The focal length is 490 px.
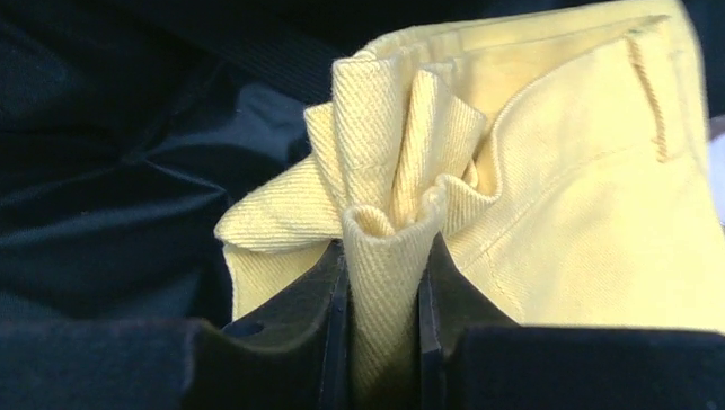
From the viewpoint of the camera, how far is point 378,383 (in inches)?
3.64

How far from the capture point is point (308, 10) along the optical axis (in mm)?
167

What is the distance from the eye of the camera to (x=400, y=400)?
0.093 metres

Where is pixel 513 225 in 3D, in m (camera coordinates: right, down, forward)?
(0.055, 0.008, 0.172)

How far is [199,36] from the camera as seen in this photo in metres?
0.159

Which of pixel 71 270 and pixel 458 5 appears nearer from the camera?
pixel 71 270

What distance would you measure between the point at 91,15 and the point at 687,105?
217 millimetres

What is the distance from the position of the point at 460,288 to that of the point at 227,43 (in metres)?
0.120

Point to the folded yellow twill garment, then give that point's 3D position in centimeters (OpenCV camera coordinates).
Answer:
(558, 205), at (7.7, 0.0, 18.5)

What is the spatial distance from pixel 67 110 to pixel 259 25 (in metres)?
0.064

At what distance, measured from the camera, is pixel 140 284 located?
0.189 metres

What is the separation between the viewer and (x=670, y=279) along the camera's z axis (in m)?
0.200

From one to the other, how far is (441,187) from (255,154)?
0.351 ft

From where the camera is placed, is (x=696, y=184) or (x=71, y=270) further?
(x=696, y=184)

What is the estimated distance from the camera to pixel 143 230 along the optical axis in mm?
193

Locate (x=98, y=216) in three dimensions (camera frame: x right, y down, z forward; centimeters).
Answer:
(-9.3, 0.4, 18.4)

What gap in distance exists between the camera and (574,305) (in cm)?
19.4
